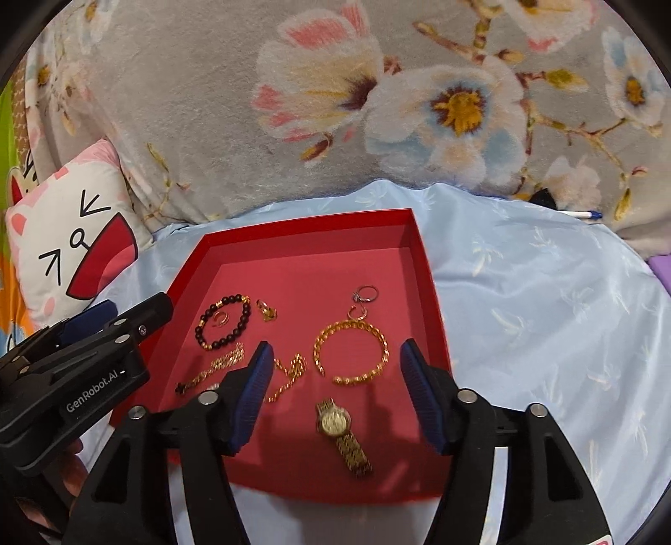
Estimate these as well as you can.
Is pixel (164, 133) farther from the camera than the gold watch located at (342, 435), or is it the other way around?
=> Pixel (164, 133), it's more distant.
